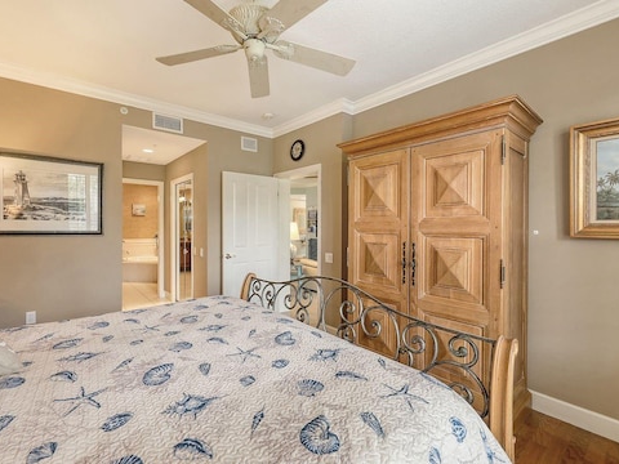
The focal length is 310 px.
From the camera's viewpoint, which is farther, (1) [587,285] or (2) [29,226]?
(2) [29,226]

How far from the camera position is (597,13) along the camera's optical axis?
2204mm

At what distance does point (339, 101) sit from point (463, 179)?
1862 mm

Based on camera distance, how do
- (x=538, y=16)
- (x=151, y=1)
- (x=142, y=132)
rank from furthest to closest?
(x=142, y=132)
(x=538, y=16)
(x=151, y=1)

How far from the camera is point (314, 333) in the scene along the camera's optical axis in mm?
1673

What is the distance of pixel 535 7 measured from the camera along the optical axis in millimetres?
2185

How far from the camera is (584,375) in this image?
227cm

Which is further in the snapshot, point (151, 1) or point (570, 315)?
point (570, 315)

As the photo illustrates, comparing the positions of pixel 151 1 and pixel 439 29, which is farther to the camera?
pixel 439 29

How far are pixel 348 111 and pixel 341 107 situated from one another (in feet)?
0.41

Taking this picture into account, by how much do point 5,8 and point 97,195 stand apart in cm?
165

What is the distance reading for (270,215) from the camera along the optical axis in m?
4.40

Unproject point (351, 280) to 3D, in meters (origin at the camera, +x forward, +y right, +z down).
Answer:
(2.92, 0.37, 0.45)

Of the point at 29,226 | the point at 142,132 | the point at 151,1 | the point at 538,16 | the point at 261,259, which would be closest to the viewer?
the point at 151,1

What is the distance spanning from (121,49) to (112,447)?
2.85 metres

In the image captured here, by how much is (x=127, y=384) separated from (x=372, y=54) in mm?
2854

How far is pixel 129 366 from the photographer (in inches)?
47.3

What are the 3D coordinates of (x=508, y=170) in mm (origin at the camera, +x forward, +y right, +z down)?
(2106, 1256, -393)

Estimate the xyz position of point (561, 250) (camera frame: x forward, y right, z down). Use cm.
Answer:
(237, 177, 13)

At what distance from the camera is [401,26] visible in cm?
230

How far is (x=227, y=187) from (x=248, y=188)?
303mm

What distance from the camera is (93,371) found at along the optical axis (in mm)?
1143

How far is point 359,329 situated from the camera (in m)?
2.86
